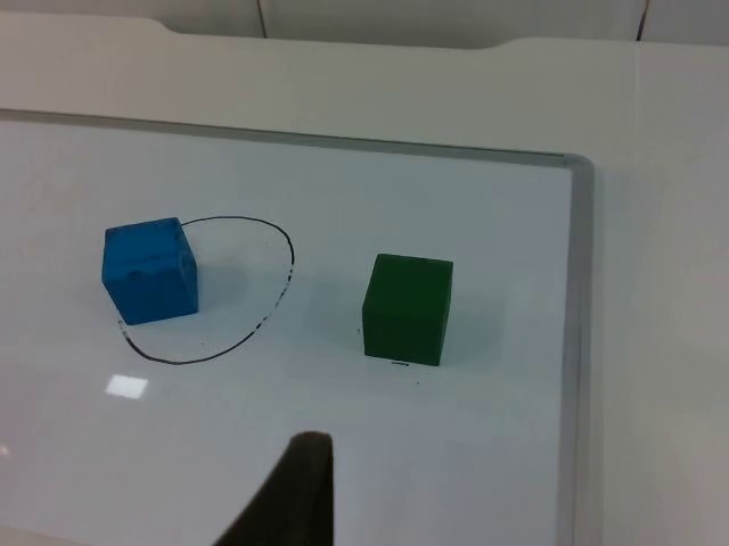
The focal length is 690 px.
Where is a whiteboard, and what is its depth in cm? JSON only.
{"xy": [128, 449], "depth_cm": 41.8}
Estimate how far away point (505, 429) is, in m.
0.410
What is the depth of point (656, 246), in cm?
50.1
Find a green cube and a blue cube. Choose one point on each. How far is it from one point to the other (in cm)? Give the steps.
Green cube: at (406, 306), depth ≈ 41.0 cm
Blue cube: at (150, 267), depth ≈ 44.5 cm
Gap across the image ≈ 16.3 cm
Depth gap = 44.5 − 41.0 = 3.5 cm
Straight-line distance = √(gap across the image² + depth gap²) = √(16.3² + 3.5²) = 16.7 cm
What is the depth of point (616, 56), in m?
0.668
